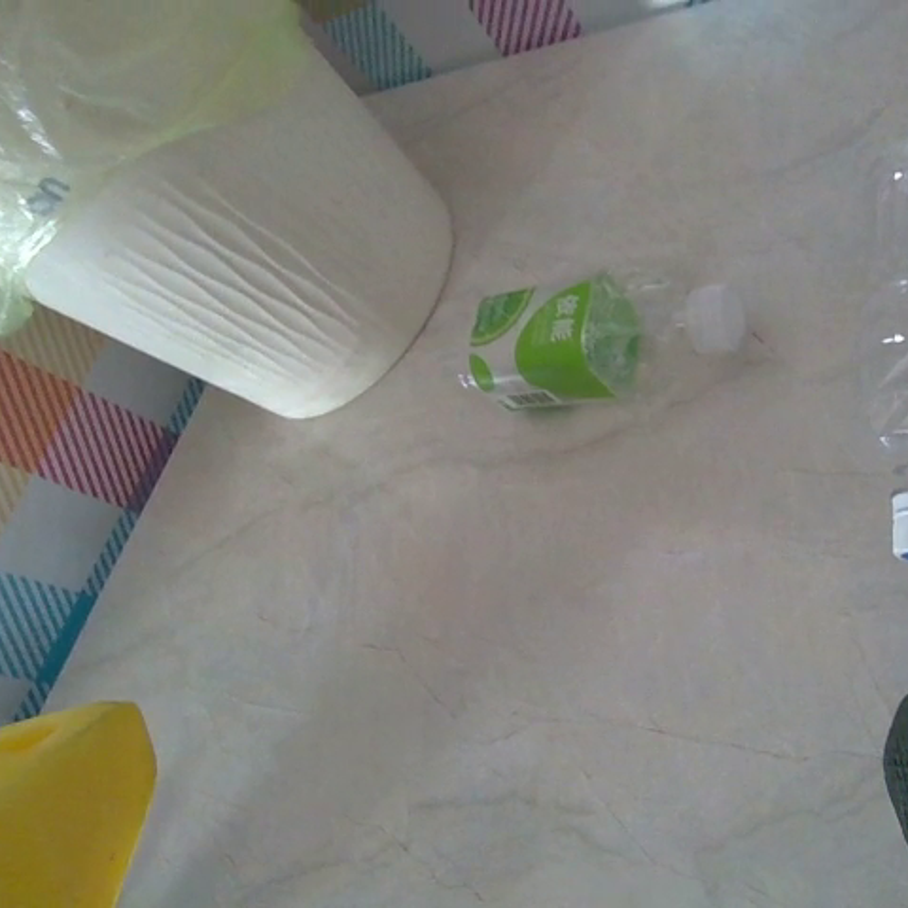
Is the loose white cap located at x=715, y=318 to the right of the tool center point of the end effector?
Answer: yes
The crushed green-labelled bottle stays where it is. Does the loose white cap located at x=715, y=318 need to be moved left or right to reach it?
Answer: left
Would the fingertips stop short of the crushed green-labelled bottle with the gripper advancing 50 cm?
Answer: no
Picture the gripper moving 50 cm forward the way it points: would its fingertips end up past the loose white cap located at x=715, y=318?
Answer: yes
